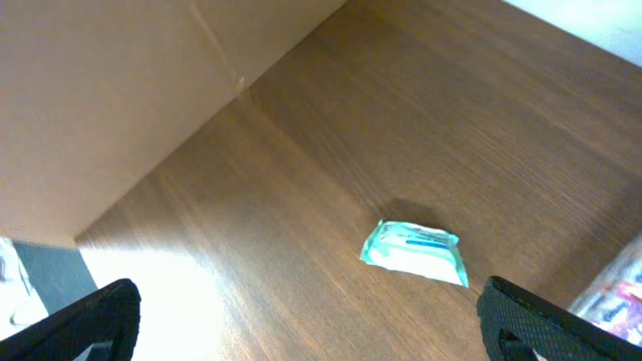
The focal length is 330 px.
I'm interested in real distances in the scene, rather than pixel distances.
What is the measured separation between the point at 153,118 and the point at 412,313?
0.46m

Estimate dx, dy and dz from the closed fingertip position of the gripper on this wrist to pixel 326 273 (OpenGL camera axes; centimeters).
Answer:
(0.7, -9.2, -35.0)

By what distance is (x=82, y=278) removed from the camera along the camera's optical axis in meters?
0.52

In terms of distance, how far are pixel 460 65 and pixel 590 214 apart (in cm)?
27.8

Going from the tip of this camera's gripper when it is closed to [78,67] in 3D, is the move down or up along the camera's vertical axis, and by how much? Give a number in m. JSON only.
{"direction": "up", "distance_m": 0.165}

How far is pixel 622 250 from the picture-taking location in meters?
0.38

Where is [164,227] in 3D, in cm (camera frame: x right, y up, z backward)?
(-25.3, -7.3, -52.0)

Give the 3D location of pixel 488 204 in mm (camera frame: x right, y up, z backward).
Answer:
(223, -30, -435)

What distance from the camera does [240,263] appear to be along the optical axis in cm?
47.4

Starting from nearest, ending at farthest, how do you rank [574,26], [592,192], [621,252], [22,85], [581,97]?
[22,85] < [621,252] < [592,192] < [581,97] < [574,26]

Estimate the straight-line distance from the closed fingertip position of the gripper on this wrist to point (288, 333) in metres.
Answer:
0.37

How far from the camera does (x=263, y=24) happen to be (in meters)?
0.52

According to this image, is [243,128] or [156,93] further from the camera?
[243,128]

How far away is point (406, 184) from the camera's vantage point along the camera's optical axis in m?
0.47

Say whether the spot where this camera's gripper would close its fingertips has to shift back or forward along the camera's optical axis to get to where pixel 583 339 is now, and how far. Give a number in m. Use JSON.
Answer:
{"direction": "back", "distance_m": 0.036}

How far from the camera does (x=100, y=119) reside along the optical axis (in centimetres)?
43.5

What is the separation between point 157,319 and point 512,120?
20.26 inches

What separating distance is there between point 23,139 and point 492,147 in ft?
1.97

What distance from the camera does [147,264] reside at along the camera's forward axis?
0.50 meters

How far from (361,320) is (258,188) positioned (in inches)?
9.63

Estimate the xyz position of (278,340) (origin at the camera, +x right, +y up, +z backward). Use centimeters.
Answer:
(-5.7, -20.9, -42.7)

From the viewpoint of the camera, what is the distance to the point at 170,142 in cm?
54.8

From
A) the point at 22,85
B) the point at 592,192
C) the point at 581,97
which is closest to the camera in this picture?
the point at 22,85

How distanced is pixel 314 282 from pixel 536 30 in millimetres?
521

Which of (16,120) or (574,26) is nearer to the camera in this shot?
(16,120)

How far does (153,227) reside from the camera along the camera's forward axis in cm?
52.3
